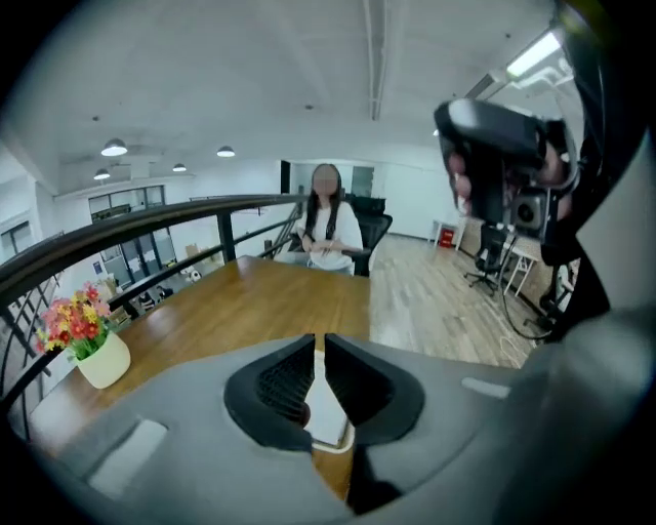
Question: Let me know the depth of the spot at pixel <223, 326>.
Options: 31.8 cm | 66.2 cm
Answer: 31.8 cm

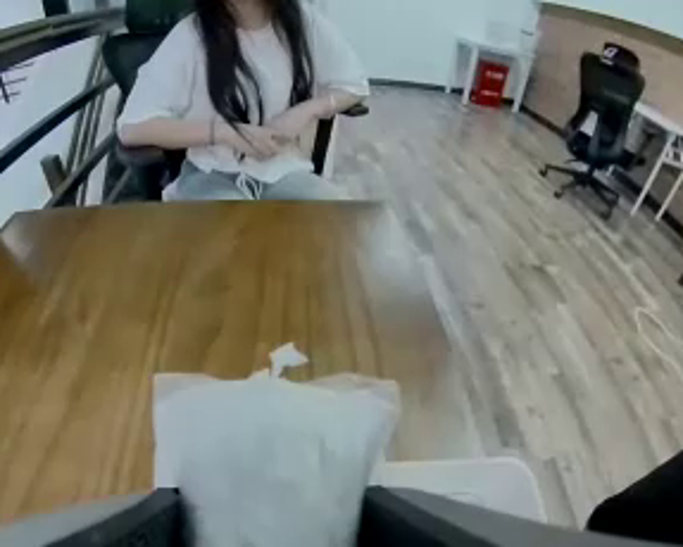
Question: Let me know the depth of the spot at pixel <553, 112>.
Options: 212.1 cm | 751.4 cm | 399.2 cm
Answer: 399.2 cm

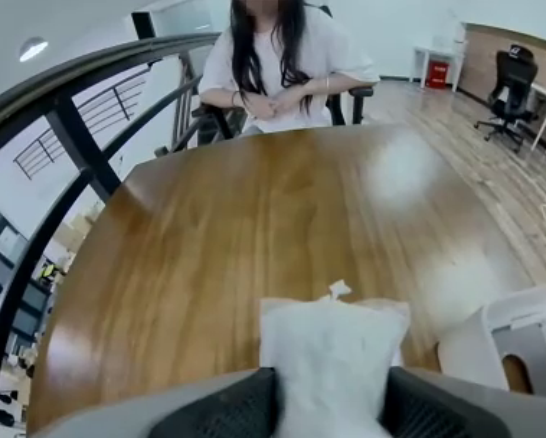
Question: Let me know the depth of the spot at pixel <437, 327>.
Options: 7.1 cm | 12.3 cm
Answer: 12.3 cm

